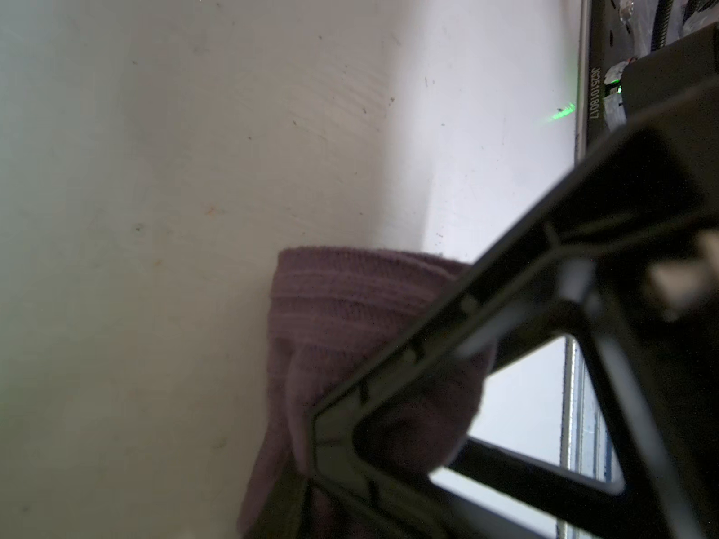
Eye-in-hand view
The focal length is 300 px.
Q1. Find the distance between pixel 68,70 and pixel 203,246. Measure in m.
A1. Around 0.051 m

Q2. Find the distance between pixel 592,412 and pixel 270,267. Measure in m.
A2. Around 0.261 m

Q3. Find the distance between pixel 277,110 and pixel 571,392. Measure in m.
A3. Around 0.246 m

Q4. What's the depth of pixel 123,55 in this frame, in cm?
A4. Around 8.1 cm

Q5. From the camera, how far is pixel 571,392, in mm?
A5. Around 213 mm

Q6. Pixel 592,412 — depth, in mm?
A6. Around 228 mm

